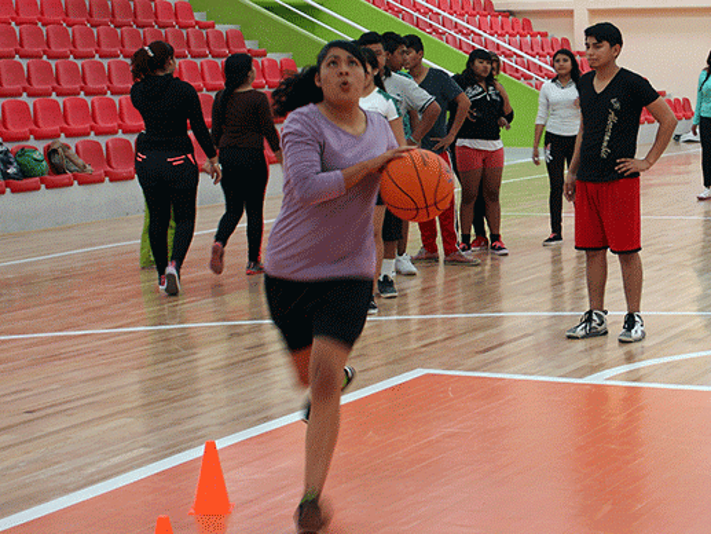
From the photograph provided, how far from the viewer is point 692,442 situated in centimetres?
377

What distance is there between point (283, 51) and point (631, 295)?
13217 millimetres

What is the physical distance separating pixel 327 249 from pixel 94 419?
1.81 m

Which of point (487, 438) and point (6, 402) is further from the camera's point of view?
point (6, 402)

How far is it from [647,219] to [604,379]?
5954 millimetres

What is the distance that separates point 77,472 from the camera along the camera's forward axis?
12.3ft

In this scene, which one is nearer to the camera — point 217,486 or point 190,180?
point 217,486

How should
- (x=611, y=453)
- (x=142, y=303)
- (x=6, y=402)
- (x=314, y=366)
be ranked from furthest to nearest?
(x=142, y=303), (x=6, y=402), (x=611, y=453), (x=314, y=366)

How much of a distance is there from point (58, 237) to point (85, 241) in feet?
1.97

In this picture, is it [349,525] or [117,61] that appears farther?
[117,61]

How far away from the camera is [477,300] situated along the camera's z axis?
6.75m

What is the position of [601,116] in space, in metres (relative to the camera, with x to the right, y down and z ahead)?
(1.26, -0.77, 5.35)

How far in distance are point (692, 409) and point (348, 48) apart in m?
2.09

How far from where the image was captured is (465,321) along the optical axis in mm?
6127

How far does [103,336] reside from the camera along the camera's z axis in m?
6.16

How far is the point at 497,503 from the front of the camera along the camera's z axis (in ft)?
10.7

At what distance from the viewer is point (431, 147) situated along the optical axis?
778 cm

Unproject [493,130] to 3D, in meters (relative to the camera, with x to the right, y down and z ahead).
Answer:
(1.11, -1.10, 8.42)

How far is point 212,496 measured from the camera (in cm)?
327

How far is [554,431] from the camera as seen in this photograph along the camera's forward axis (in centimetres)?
396

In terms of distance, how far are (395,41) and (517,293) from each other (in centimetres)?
186

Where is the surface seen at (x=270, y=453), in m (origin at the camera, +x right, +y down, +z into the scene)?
(-0.32, 0.69, 3.86)

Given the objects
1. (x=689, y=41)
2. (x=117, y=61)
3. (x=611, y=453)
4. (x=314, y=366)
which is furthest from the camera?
(x=689, y=41)
